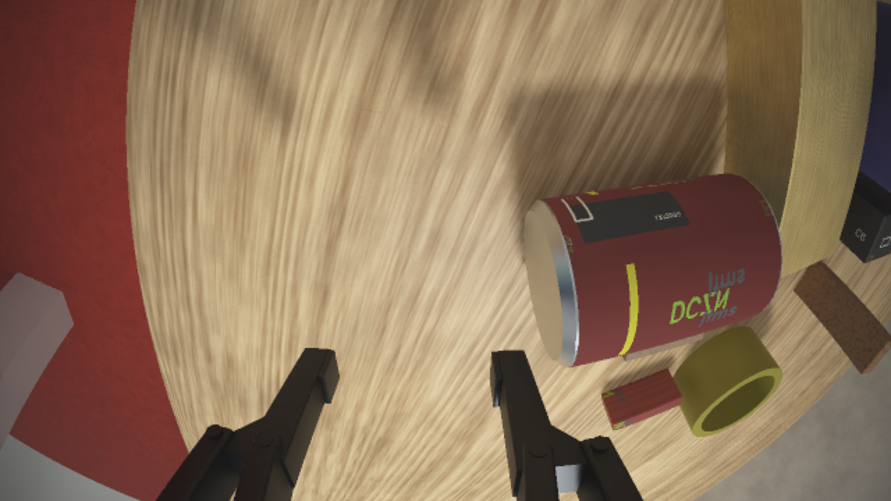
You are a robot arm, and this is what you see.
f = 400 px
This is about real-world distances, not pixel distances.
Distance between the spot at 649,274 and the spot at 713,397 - 20 cm
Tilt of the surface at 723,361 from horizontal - 90 degrees
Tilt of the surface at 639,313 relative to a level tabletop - 15 degrees
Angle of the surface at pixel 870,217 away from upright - 0 degrees
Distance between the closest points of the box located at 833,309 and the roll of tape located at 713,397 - 5 cm
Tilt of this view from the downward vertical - 35 degrees
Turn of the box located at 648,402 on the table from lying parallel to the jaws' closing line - 20 degrees
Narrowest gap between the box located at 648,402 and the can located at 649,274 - 11 cm
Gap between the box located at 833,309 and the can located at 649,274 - 15 cm
